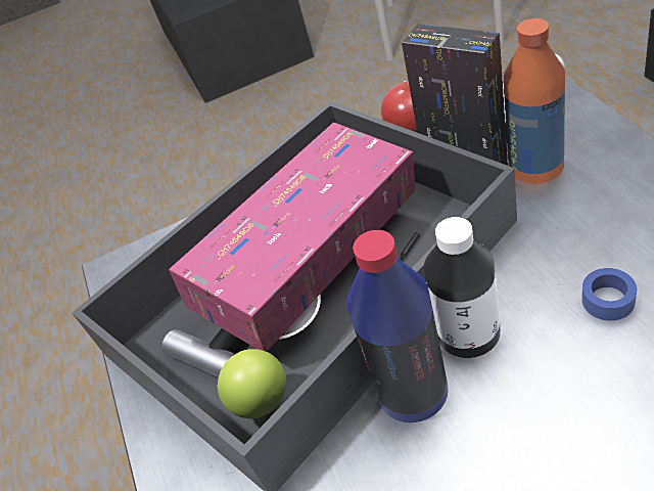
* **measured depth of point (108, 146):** 2.460 m
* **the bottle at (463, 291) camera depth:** 0.581 m
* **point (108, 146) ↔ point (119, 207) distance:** 0.347 m
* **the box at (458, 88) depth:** 0.726 m
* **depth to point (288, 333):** 0.684 m
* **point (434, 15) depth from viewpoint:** 2.579 m
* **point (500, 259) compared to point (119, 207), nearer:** Point (500, 259)
